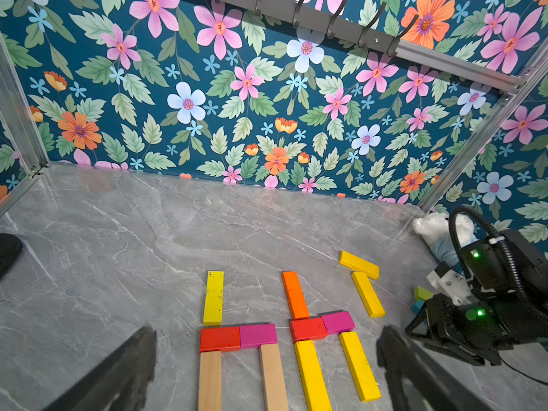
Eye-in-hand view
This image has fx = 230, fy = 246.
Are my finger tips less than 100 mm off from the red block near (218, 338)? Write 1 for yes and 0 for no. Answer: 0
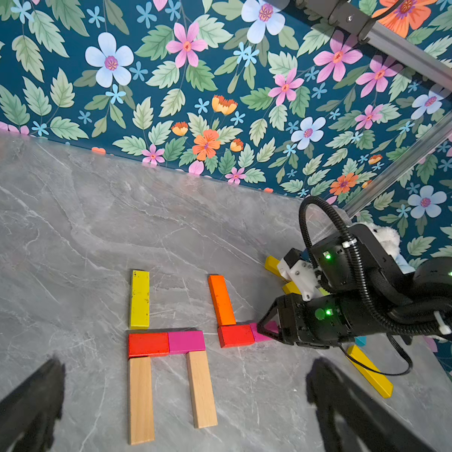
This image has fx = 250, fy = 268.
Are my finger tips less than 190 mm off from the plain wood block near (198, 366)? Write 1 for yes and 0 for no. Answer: 0
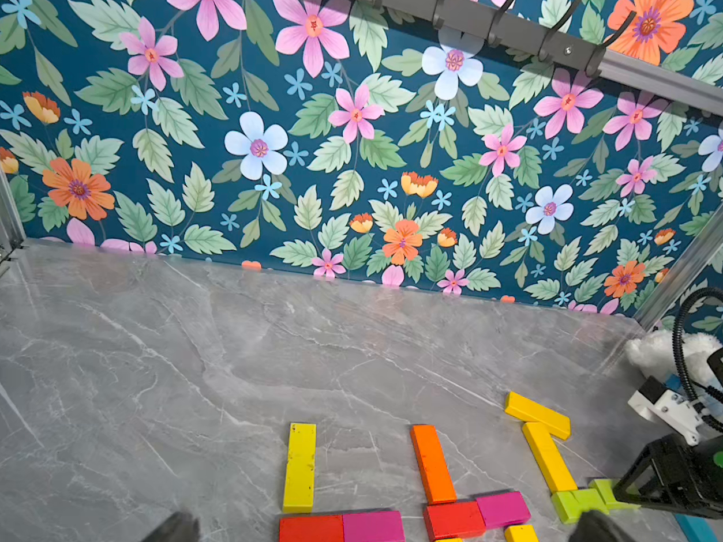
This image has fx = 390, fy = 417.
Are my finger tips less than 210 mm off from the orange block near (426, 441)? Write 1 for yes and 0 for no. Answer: 0
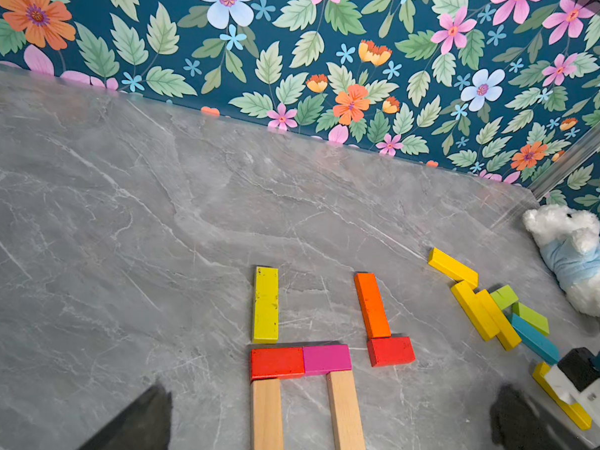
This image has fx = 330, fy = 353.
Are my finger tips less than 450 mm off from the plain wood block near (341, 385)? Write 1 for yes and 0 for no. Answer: 1
